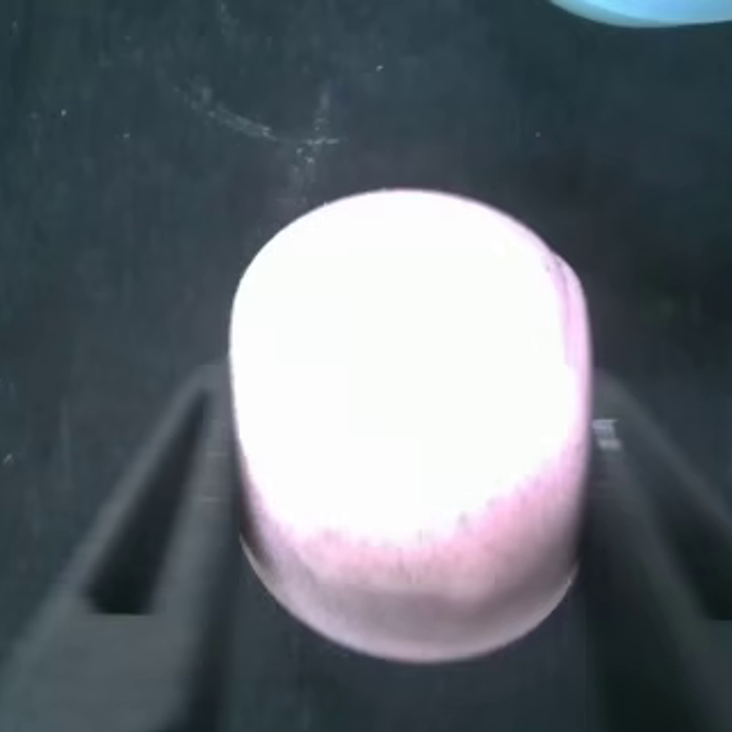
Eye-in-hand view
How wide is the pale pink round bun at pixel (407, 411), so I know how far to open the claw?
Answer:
Around 4.7 centimeters.
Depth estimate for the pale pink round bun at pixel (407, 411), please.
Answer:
Around 9.1 centimeters.
